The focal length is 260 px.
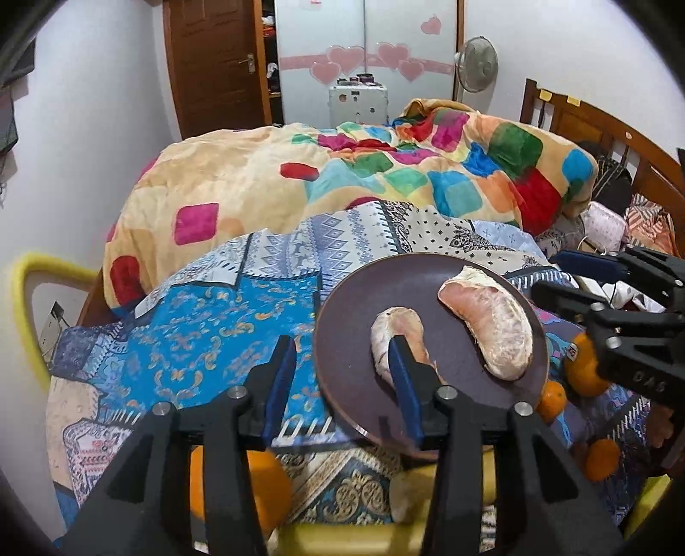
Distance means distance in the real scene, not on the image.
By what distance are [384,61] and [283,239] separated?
183.7 cm

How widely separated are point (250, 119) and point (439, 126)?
1.93 m

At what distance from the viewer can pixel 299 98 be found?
5.009 feet

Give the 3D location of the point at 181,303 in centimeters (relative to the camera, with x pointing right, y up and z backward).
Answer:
(-21.2, -3.6, -29.7)

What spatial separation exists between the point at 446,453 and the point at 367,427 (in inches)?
4.01

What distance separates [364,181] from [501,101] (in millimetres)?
1632

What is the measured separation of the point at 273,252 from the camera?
389 millimetres

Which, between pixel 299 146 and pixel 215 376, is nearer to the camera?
pixel 215 376

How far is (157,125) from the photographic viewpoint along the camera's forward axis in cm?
156.9

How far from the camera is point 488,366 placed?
170 mm

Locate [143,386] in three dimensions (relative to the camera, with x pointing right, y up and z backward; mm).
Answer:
(-184, -102, -174)

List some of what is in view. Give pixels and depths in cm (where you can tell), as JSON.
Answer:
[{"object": "dark purple plate", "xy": [355, 325], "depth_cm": 21.3}, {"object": "wooden headboard", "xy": [600, 124]}, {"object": "colourful blanket", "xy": [343, 180], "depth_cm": 42.8}]

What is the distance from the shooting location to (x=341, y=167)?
1.598 ft

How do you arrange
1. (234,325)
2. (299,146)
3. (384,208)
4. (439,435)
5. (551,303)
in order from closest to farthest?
(439,435) → (551,303) → (234,325) → (384,208) → (299,146)

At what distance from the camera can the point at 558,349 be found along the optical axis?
7.18 inches

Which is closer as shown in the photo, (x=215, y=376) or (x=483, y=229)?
(x=215, y=376)

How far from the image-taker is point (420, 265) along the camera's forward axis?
0.837ft

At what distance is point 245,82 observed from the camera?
173.3 cm
